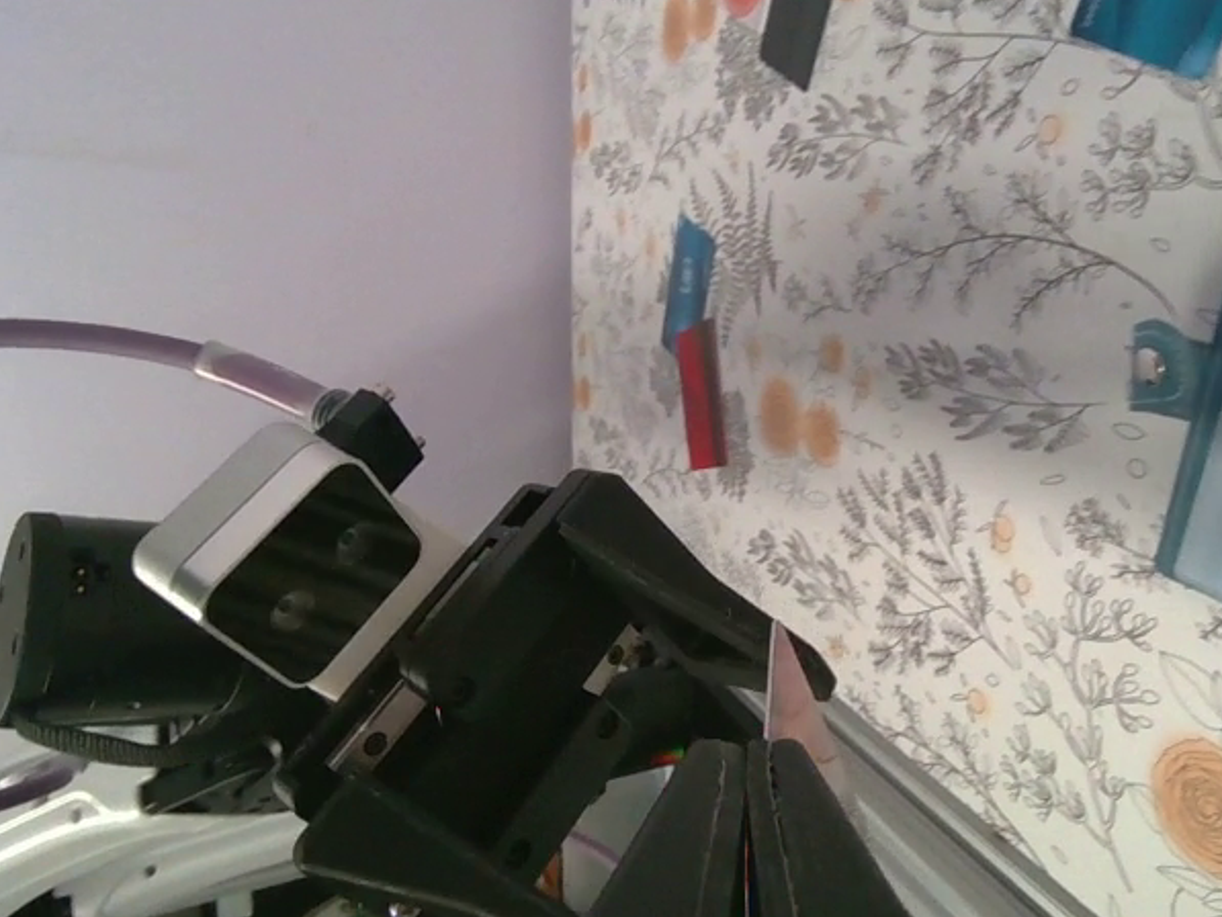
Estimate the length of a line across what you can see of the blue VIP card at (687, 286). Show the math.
Actual size ~ 6.5 cm
Edge pixels: (680, 333), (697, 226)
Size in the image = sqrt((697 - 680)**2 + (333 - 226)**2) = 108 px
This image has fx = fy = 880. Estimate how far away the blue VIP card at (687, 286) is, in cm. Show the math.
Depth = focal length * actual size / size in the image = 880 * 6.5 / 108 = 53.0 cm
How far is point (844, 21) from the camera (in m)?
0.369
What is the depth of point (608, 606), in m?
0.236
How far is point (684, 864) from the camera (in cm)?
6.5
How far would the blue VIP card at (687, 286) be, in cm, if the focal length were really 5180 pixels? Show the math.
Depth = focal length * actual size / size in the image = 5180 * 6.5 / 108 = 311.8 cm
